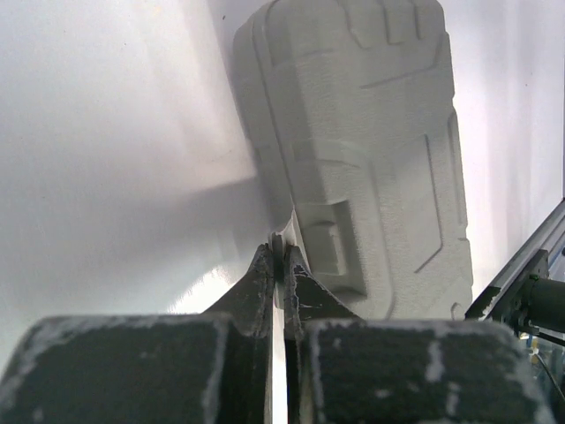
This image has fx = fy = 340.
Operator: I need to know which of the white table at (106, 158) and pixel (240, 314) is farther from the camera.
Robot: the white table at (106, 158)
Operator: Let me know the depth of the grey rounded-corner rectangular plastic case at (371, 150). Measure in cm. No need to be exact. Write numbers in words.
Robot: fourteen centimetres
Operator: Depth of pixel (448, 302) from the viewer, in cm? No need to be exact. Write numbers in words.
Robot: nineteen centimetres
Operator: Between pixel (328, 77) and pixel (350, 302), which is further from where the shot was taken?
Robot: pixel (350, 302)
